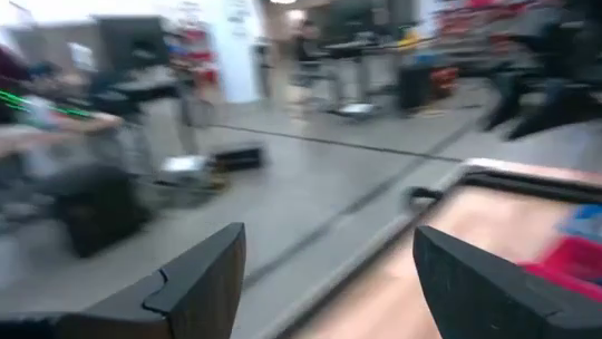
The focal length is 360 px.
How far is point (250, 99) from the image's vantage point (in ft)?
15.612

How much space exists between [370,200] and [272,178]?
0.818 metres

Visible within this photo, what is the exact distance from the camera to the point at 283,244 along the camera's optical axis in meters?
2.039

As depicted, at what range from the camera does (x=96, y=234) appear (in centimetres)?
221.3

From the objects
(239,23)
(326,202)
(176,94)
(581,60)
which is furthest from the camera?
(239,23)

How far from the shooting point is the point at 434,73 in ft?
11.880

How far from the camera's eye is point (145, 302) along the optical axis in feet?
0.196

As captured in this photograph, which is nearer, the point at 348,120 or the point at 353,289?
the point at 353,289

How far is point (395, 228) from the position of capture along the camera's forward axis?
580 millimetres

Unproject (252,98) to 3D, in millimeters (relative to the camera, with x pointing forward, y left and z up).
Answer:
(4757, 639, 928)

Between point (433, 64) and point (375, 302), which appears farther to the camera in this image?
point (433, 64)

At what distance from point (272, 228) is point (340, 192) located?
54.1 cm

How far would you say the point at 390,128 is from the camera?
3358mm

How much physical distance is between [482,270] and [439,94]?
13.184 feet

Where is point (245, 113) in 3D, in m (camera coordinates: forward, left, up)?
(4.451, 0.681, 0.690)

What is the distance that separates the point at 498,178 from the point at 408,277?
0.979 feet

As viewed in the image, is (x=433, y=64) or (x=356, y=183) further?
(x=433, y=64)

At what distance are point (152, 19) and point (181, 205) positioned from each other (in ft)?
4.873

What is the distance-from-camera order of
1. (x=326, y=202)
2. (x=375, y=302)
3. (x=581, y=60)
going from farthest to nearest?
(x=326, y=202) > (x=375, y=302) > (x=581, y=60)

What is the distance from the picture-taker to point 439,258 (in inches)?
3.55

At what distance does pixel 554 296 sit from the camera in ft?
0.211

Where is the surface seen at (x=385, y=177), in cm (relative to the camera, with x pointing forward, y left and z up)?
(251.0, -58.2, -5.9)

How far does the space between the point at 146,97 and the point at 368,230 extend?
208.5cm
